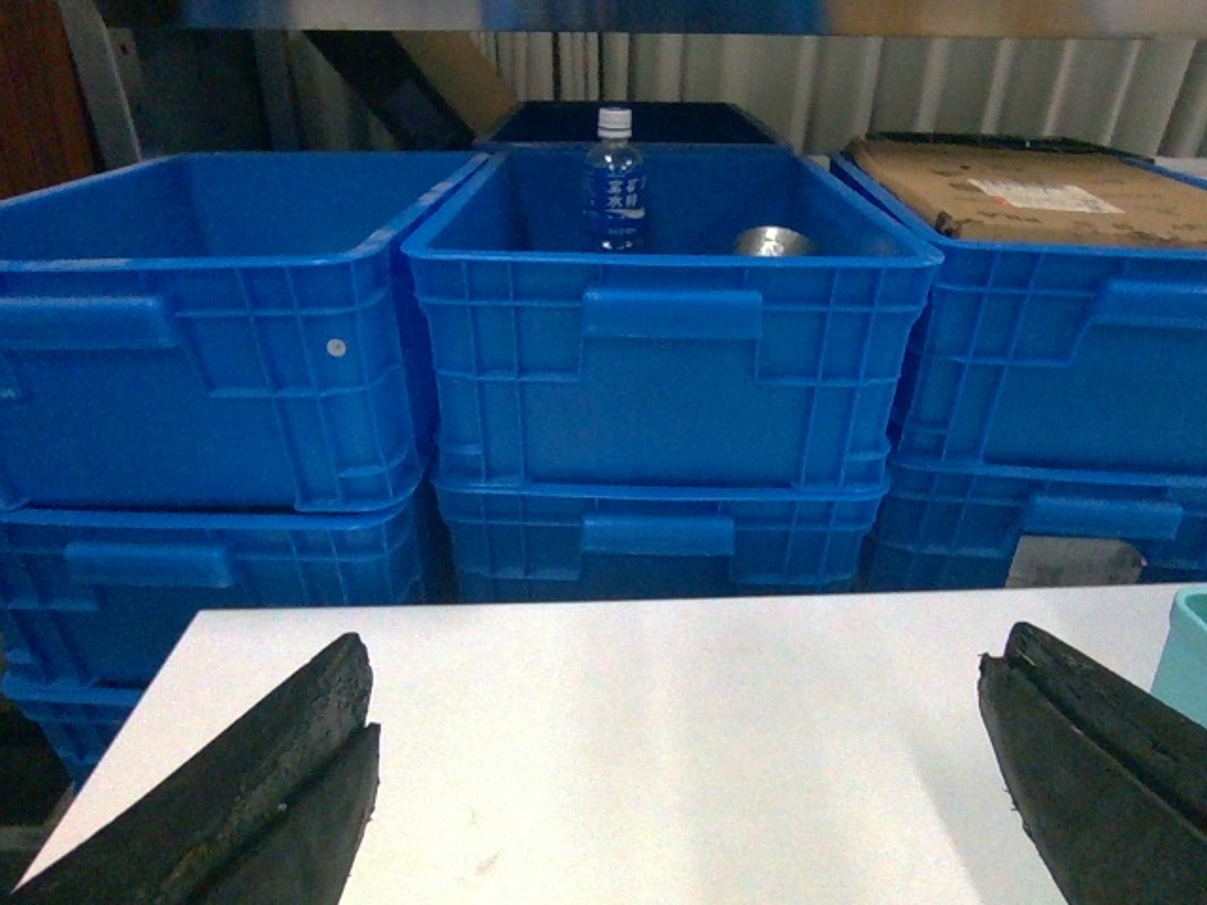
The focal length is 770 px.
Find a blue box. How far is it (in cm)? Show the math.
Pixel: (689, 362)
Endpoints: (429, 318), (915, 318)
Span in the image = 915 - 429 = 486 px
True span ≈ 28.9 cm
Distance = focal length × true span / span in the image = 770 × 28.9 / 486 = 45.8 cm
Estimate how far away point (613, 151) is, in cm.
70.5
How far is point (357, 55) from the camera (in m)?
1.11
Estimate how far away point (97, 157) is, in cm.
78.3
